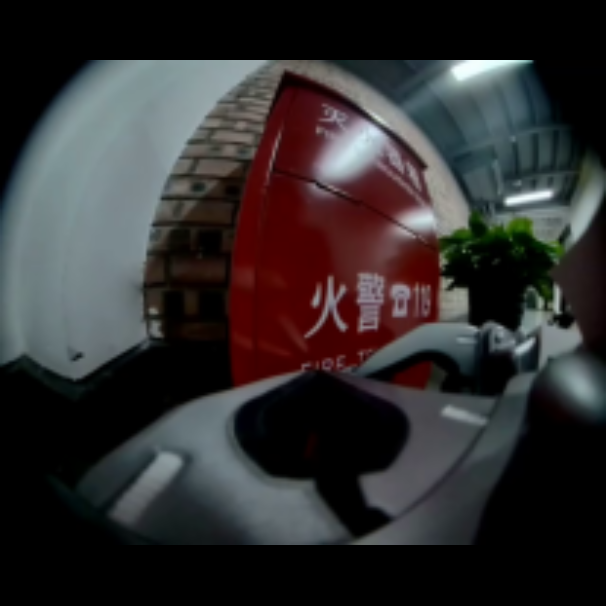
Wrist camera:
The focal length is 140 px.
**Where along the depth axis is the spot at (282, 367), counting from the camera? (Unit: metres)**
0.101

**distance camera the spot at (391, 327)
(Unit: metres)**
0.156

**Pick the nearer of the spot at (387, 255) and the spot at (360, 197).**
spot at (360, 197)

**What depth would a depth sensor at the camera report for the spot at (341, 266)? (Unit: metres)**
0.119

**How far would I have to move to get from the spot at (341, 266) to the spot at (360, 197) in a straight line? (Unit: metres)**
0.082

